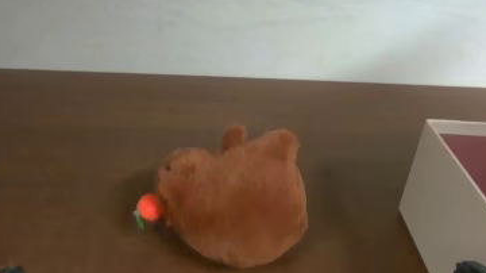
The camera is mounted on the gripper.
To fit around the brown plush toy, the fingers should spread 0.111 metres.
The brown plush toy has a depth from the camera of 0.298 metres.
